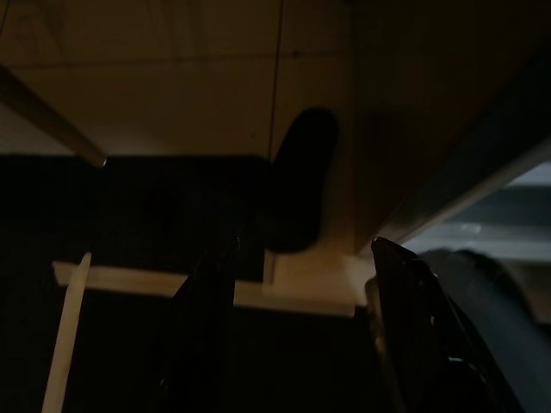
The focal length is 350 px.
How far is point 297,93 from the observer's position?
1.863 ft

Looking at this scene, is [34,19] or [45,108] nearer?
[45,108]

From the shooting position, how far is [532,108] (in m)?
0.09

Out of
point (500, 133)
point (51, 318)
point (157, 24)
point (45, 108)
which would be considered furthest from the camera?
point (157, 24)

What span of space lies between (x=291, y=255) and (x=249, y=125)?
0.22 m

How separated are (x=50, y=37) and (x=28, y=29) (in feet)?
0.18

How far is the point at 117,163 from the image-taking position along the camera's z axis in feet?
1.89

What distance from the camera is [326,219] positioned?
512 millimetres

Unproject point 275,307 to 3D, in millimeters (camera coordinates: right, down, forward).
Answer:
(-5, 146, 488)

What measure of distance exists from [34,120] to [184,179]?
21.3cm

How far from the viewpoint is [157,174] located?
1.849 feet

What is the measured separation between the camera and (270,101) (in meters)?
0.57

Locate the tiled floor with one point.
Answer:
(216, 77)

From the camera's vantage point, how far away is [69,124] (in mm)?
506

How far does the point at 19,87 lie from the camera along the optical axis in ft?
1.38

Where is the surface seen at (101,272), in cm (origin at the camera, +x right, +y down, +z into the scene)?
(-27.6, 10.7, 53.5)

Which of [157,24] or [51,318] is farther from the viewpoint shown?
[157,24]

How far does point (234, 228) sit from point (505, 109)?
45.1 centimetres
